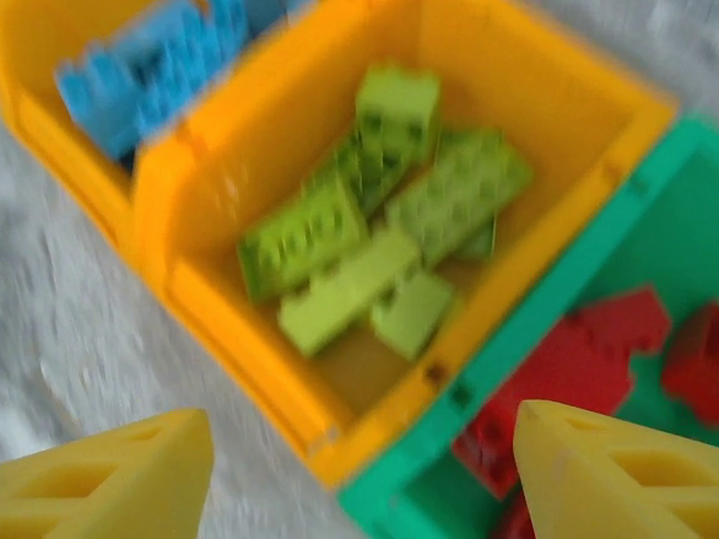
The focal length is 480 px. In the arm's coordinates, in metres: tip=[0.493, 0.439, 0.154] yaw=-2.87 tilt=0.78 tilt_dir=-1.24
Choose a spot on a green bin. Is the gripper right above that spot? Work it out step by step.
Green bin: at (687, 195)
Spot straight below the gripper: (373, 420)
Error right in the image ≈ 0.117 m
Error up in the image ≈ 0.076 m
Image right, in the arm's axes = (cos(yaw), sin(yaw)) = (cos(-2.87), sin(-2.87)) = (-0.963, -0.268)
Image up, in the arm's axes = (-sin(yaw), cos(yaw)) = (0.268, -0.963)
Move = error right × image right + error up × image up = 0.117 × (-0.963, -0.268) + 0.076 × (0.268, -0.963) = (-0.092, -0.105) m
Goal = tip + move = (0.493, 0.439) + (-0.092, -0.105) = (0.401, 0.334) m
Distance to move = √((-0.092)² + (-0.105)²) = 0.140 m
Lined up (within 0.02 m)? 0.140 ≥ 0.02, so no
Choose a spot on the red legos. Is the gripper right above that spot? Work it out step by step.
Red legos: at (601, 343)
Spot straight below the gripper: (373, 420)
Error right in the image ≈ 0.083 m
Error up in the image ≈ 0.026 m
Image right, in the arm's axes = (cos(yaw), sin(yaw)) = (cos(-2.87), sin(-2.87)) = (-0.963, -0.268)
Image up, in the arm's axes = (-sin(yaw), cos(yaw)) = (0.268, -0.963)
Move = error right × image right + error up × image up = 0.083 × (-0.963, -0.268) + 0.026 × (0.268, -0.963) = (-0.073, -0.047) m
Goal = tip + move = (0.493, 0.439) + (-0.073, -0.047) = (0.420, 0.392) m
Distance to move = √((-0.073)² + (-0.047)²) = 0.087 m
Lined up (within 0.02 m)? 0.087 ≥ 0.02, so no
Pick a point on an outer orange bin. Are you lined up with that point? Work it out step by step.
Outer orange bin: at (37, 23)
Spot straight below the gripper: (373, 420)
Error right in the image ≈ -0.148 m
Error up in the image ≈ 0.171 m
Image right, in the arm's axes = (cos(yaw), sin(yaw)) = (cos(-2.87), sin(-2.87)) = (-0.963, -0.268)
Image up, in the arm's axes = (-sin(yaw), cos(yaw)) = (0.268, -0.963)
Move = error right × image right + error up × image up = -0.148 × (-0.963, -0.268) + 0.171 × (0.268, -0.963) = (0.188, -0.125) m
Goal = tip + move = (0.493, 0.439) + (0.188, -0.125) = (0.681, 0.314) m
Distance to move = √(0.188² + (-0.125)²) = 0.226 m
Lined up (within 0.02 m)? 0.226 ≥ 0.02, so no
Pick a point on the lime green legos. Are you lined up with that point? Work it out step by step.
Lime green legos: at (368, 232)
Spot straight below the gripper: (373, 420)
Error right in the image ≈ -0.001 m
Error up in the image ≈ 0.077 m
Image right, in the arm's axes = (cos(yaw), sin(yaw)) = (cos(-2.87), sin(-2.87)) = (-0.963, -0.268)
Image up, in the arm's axes = (-sin(yaw), cos(yaw)) = (0.268, -0.963)
Move = error right × image right + error up × image up = -0.001 × (-0.963, -0.268) + 0.077 × (0.268, -0.963) = (0.022, -0.074) m
Goal = tip + move = (0.493, 0.439) + (0.022, -0.074) = (0.515, 0.365) m
Distance to move = √(0.022² + (-0.074)²) = 0.077 m
Lined up (within 0.02 m)? 0.077 ≥ 0.02, so no
